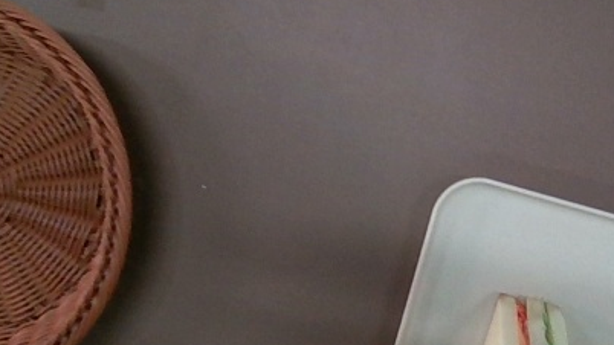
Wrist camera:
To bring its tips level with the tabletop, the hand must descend 280 millimeters.
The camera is 441 millimeters above the tabletop.
